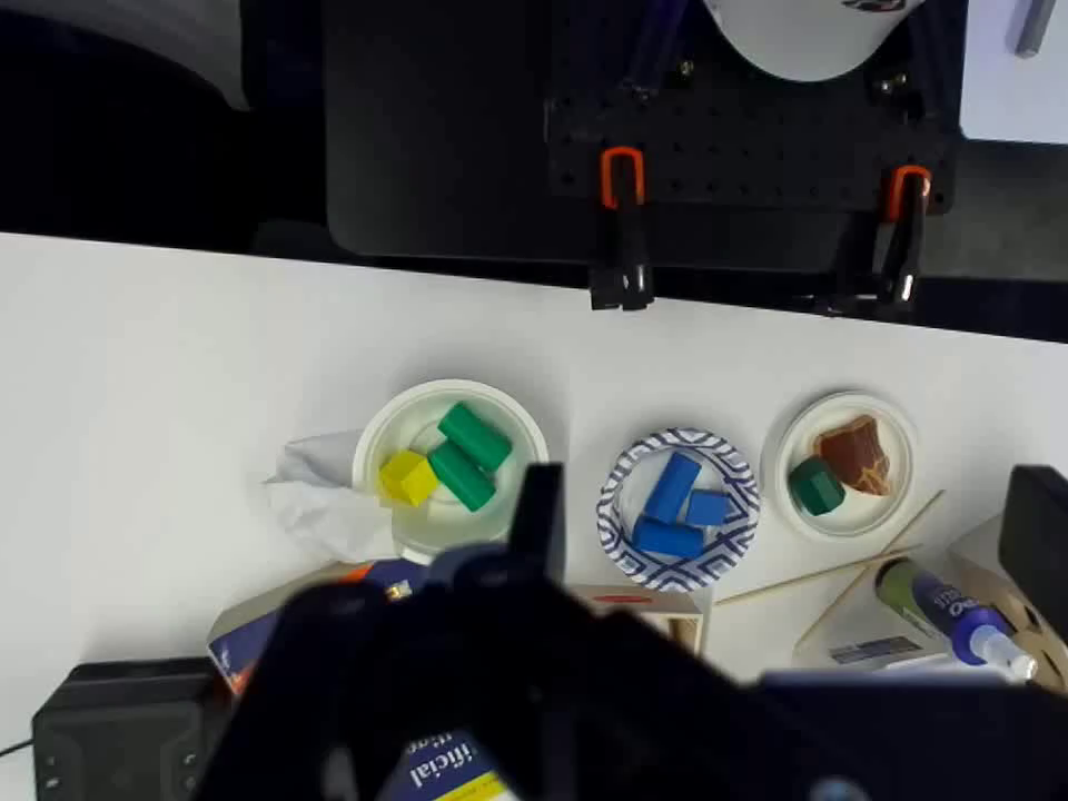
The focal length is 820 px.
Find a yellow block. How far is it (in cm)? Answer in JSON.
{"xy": [407, 476], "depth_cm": 66.9}
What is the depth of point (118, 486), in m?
0.66
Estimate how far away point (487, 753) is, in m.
0.11
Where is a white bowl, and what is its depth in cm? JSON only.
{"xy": [432, 526], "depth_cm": 69.6}
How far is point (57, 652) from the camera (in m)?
0.67
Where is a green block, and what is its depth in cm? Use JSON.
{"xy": [818, 491], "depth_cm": 75.3}
